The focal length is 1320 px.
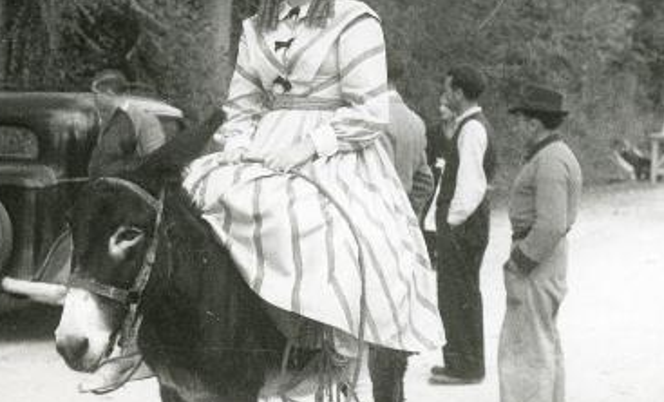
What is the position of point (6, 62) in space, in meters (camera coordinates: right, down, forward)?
(-3.76, -1.60, 15.08)

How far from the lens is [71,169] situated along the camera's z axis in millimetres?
10607

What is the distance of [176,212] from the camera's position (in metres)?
4.77

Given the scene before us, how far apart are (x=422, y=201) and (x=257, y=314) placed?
4160 millimetres

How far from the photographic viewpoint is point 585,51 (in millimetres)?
25439

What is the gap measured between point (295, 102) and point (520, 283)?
8.70 ft

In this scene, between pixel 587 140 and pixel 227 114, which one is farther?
pixel 587 140

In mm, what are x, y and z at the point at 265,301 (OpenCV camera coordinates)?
(-254, 381, 5007)

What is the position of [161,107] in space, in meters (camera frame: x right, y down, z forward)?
(-1.51, -0.83, 11.67)

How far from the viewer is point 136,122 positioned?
33.1ft

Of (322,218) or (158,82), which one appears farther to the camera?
(158,82)

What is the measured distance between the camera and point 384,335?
17.0 feet

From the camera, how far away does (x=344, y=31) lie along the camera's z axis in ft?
16.8

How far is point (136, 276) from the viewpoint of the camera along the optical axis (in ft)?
14.7

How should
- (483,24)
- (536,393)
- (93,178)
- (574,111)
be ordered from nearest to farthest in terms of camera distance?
(93,178), (536,393), (483,24), (574,111)

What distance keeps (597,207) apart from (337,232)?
70.0 feet

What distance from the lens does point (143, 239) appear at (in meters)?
4.49

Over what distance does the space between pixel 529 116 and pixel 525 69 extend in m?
16.5

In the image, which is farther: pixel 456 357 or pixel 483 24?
pixel 483 24

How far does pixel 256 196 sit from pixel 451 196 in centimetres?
486

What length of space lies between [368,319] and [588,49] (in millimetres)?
21188

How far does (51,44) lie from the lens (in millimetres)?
14985

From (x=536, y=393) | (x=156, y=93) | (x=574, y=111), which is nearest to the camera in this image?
(x=536, y=393)
